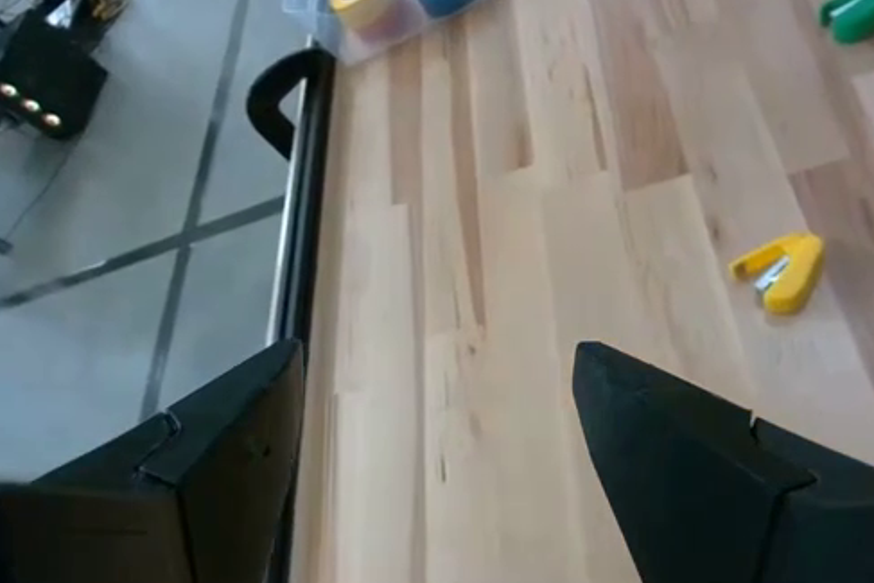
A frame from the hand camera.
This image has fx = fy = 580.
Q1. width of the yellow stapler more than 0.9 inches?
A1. Yes.

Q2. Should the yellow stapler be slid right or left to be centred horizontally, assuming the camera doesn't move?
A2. left

